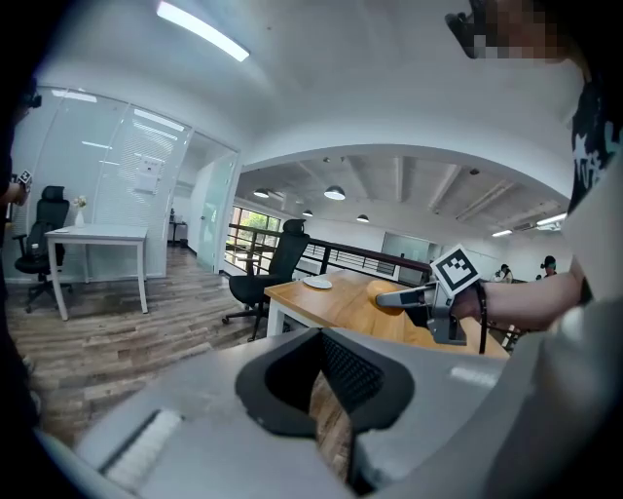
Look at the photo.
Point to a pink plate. I can't see the pink plate here.
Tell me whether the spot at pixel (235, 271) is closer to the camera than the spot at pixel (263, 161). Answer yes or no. No.
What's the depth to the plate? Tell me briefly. The depth at the plate is 744 millimeters.
